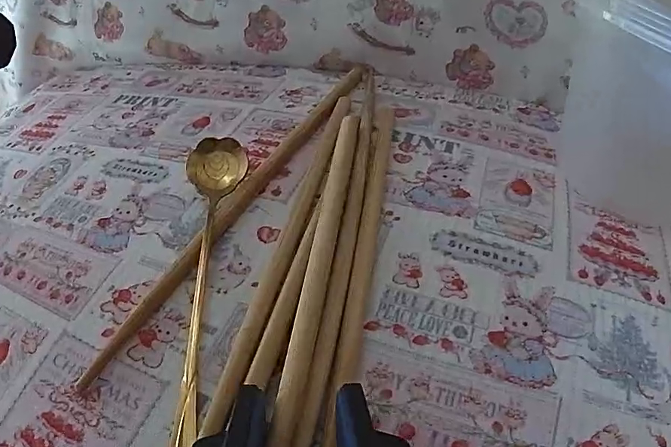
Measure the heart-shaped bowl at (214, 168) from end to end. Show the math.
Actual span ≈ 2.8 cm
Endpoints: (196, 189), (238, 142)
Apparent span = √((238 − 196)² + (189 − 142)²) = 63 px
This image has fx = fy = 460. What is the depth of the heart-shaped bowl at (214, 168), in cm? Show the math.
Distance from the camera = focal length × actual span ÷ apparent span = 460 × 2.8 ÷ 63 = 20.4 cm
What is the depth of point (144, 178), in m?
0.223
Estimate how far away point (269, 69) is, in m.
0.291
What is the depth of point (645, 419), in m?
0.120
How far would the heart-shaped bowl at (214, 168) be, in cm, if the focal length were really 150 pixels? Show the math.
Distance from the camera = focal length × actual span ÷ apparent span = 150 × 2.8 ÷ 63 = 6.7 cm
